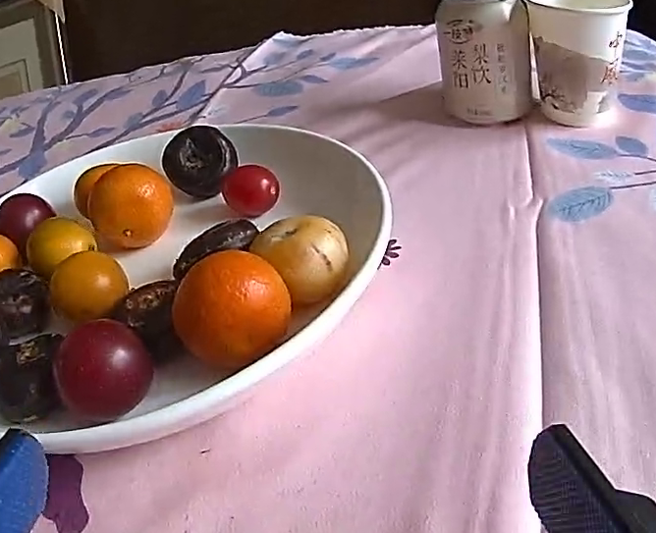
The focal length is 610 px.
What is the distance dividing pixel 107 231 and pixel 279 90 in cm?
24.7

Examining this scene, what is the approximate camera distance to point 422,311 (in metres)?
0.263

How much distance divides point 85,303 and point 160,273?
0.178ft

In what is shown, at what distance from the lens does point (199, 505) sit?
200mm

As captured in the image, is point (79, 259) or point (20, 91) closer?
point (79, 259)

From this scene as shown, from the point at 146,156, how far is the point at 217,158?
0.064 meters

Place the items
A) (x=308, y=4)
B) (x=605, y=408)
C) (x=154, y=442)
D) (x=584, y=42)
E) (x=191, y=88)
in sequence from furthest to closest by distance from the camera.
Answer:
(x=308, y=4) → (x=191, y=88) → (x=584, y=42) → (x=154, y=442) → (x=605, y=408)

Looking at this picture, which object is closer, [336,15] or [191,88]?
[191,88]

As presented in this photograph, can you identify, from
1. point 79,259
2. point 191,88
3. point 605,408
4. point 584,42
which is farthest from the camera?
point 191,88

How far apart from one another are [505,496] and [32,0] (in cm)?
128.8

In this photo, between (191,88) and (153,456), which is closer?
(153,456)

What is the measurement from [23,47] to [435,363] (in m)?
1.231

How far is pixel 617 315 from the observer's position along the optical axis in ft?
0.768

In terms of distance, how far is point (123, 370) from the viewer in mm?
209

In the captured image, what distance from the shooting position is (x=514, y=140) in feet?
1.229

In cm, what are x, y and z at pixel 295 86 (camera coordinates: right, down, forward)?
(-2.7, -15.3, 50.0)

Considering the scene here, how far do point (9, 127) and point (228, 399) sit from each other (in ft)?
1.666

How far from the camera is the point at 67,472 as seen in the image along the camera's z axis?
21.6 centimetres

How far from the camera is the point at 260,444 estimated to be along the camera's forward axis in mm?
218

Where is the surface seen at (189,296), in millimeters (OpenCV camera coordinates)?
(-51, 11, 219)

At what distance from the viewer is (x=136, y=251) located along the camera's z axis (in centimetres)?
32.4

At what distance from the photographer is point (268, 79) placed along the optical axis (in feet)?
1.744

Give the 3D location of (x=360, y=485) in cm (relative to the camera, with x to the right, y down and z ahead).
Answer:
(1.2, 7.5, 19.8)
